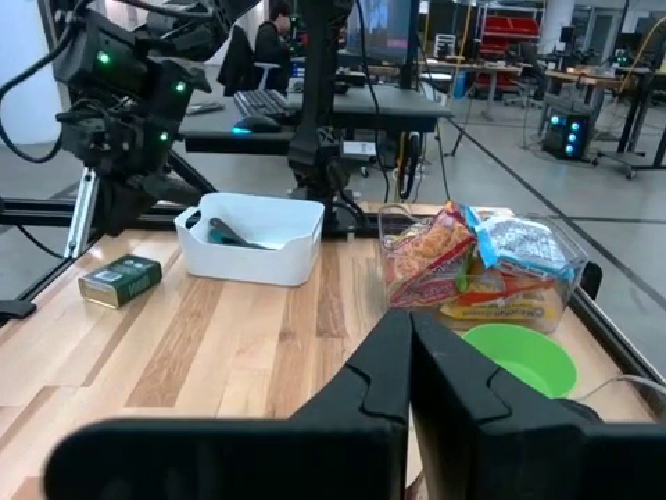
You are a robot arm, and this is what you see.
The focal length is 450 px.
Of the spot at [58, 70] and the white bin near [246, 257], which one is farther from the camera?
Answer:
the white bin near [246, 257]
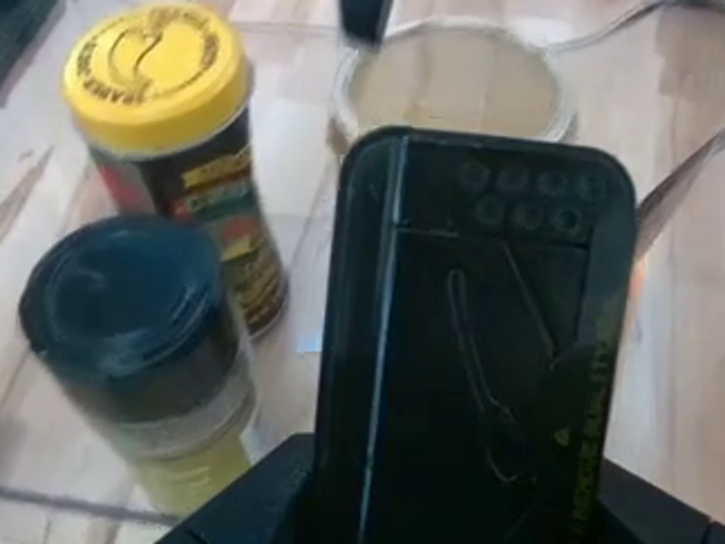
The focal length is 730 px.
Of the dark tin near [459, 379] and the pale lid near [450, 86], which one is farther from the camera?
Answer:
the pale lid
